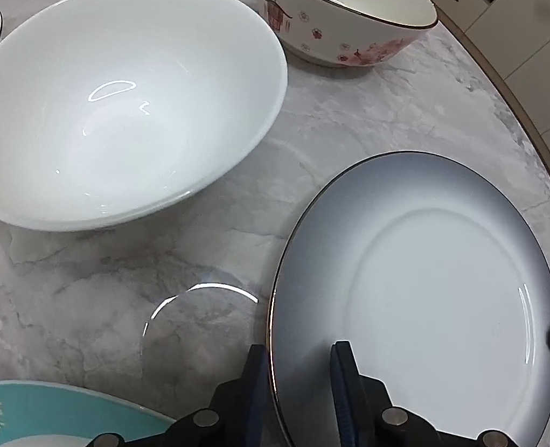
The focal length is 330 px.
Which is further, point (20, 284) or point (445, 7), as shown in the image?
point (445, 7)

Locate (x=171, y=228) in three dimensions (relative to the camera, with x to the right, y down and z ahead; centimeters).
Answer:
(-4.6, 0.1, 14.4)

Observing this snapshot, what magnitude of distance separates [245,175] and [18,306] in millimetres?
126

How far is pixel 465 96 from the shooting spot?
0.805 ft

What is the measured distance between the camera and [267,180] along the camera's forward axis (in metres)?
0.16

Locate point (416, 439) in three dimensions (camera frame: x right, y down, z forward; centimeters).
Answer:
(3.1, 4.7, 5.7)

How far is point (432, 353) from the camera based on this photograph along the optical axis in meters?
0.14

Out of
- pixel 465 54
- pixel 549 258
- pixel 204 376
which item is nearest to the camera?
pixel 204 376

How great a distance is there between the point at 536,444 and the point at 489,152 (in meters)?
0.23

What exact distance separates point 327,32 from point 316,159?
0.239ft

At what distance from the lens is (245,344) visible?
0.13 m

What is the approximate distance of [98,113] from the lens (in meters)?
0.14

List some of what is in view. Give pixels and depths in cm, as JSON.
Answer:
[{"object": "marble table", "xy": [68, 291], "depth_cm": 12.3}, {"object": "grey-rimmed white plate", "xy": [429, 312], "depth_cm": 14.9}, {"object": "large white bowl", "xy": [117, 102], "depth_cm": 14.1}, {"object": "floral bowl", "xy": [343, 21], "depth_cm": 14.8}]

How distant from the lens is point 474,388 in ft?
0.46

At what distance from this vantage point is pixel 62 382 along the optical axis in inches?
4.26

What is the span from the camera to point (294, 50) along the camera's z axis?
0.637ft

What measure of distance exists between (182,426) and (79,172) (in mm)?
113

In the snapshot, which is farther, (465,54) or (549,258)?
(465,54)
